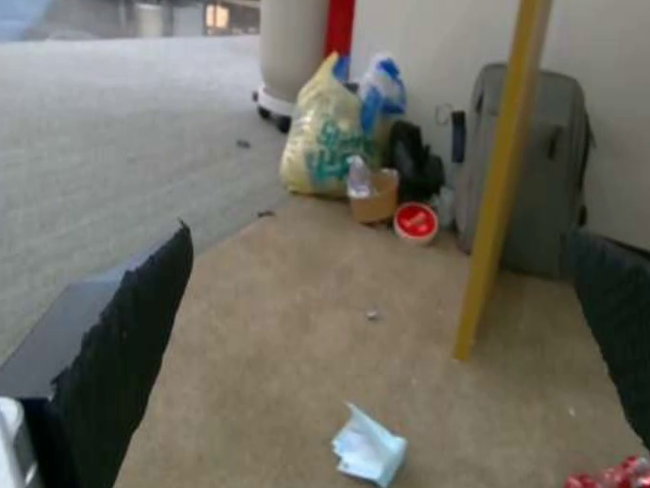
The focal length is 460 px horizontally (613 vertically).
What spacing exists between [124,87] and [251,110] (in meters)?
0.61

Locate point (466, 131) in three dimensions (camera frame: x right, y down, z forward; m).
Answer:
(0.365, -0.217, 1.170)

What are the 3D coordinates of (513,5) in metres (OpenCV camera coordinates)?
(0.506, -0.481, 1.206)

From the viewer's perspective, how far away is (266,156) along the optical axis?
162.3cm

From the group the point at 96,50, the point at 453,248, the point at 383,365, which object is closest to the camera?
the point at 383,365

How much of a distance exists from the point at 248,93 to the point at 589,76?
5.499 ft

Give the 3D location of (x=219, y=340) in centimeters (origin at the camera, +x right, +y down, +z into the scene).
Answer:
(-17.8, 12.3, 78.6)

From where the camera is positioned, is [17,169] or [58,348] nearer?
[58,348]

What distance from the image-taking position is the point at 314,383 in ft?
2.40

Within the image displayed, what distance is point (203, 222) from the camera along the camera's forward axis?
45.01 inches

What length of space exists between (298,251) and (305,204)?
25.5 centimetres

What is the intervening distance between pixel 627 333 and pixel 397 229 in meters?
1.11

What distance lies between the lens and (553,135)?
1084 mm

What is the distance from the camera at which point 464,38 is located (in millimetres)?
1279

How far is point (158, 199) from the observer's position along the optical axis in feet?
4.01

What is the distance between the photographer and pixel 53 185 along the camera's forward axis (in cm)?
120.2

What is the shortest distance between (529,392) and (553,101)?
600 millimetres

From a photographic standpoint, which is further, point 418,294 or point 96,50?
point 96,50

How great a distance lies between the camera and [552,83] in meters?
1.11

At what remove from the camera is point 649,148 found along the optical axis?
3.716ft

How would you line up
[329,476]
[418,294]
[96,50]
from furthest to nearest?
[96,50] > [418,294] > [329,476]

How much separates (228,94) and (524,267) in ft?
5.47

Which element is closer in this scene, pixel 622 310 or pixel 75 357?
pixel 75 357
